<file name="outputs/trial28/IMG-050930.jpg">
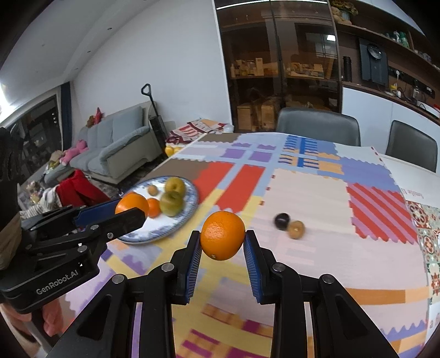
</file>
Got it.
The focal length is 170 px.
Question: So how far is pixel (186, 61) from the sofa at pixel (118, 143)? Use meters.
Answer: 1.13 m

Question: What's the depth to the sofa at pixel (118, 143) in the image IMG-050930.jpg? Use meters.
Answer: 1.53 m

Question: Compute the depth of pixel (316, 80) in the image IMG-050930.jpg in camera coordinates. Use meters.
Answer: 0.88 m

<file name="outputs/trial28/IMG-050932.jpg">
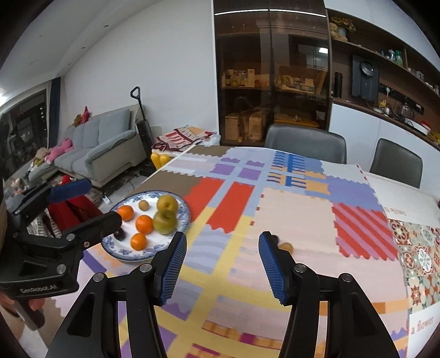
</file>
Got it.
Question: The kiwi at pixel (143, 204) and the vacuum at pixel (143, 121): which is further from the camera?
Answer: the vacuum

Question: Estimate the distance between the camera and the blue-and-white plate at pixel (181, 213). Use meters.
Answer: 0.36 m

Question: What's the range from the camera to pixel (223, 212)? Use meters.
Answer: 0.37 m

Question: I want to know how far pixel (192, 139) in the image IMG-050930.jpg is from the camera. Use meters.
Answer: 1.37 m

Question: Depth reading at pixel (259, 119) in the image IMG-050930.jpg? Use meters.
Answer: 1.29 m

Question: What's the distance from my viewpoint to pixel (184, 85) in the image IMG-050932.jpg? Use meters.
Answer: 1.49 m

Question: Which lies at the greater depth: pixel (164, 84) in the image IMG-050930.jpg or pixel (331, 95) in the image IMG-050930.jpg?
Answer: pixel (164, 84) in the image IMG-050930.jpg

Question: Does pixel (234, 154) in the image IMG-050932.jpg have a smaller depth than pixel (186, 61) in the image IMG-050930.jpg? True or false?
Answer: true

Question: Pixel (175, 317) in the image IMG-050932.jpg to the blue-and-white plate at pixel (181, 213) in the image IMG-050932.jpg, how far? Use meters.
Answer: 0.22 m

